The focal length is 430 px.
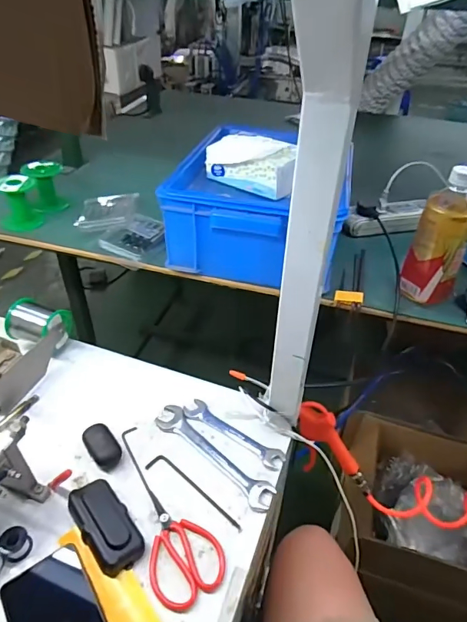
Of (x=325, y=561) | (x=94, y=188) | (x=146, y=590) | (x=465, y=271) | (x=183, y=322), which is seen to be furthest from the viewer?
(x=183, y=322)

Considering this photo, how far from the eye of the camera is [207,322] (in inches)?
64.49

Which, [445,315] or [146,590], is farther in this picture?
[445,315]

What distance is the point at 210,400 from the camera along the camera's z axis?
64.1cm

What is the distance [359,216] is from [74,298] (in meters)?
0.681

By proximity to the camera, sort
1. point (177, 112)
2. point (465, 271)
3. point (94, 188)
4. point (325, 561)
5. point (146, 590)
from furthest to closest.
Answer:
point (177, 112), point (94, 188), point (465, 271), point (325, 561), point (146, 590)

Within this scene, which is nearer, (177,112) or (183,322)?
(177,112)

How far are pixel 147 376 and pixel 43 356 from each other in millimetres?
161

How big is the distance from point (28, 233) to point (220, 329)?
1001 millimetres

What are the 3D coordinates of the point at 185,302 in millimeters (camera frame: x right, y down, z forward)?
(-185, -31, 1650)

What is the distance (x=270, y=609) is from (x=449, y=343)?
795 mm

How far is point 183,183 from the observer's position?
2.102 ft

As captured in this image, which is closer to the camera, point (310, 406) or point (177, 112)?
point (310, 406)

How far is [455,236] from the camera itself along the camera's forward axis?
549 mm

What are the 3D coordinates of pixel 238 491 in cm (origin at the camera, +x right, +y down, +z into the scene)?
(0.6, 22.5, 53.4)

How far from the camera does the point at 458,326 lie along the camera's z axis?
1.920 ft

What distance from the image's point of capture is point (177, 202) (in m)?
0.579

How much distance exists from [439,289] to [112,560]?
0.530 meters

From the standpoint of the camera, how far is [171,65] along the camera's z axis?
1.980 m

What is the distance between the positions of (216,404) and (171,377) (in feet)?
0.304

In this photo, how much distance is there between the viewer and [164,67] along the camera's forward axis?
6.462 feet

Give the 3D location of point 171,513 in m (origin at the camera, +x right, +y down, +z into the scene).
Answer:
(-0.074, 0.244, 0.515)

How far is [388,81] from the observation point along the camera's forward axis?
47.90 inches
